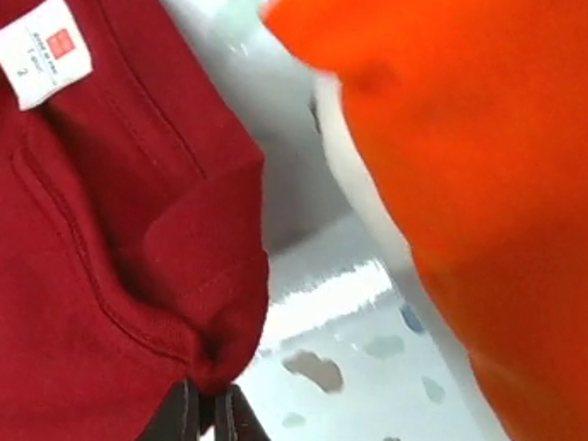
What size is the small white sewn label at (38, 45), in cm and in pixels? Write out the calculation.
Real size ≈ 2.3 cm
Edges: (23, 15), (60, 89)
Size in the image = √((60 - 23)² + (89 - 15)²) = 83 px
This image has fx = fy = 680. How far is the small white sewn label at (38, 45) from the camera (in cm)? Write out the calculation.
Distance from the camera = focal length · real size / size in the image = 680 · 2.3 / 83 = 18.8 cm
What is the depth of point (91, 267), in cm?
20.4
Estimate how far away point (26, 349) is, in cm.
23.6
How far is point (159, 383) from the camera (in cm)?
21.6
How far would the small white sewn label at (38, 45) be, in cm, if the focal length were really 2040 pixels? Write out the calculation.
Distance from the camera = focal length · real size / size in the image = 2040 · 2.3 / 83 = 56.5 cm
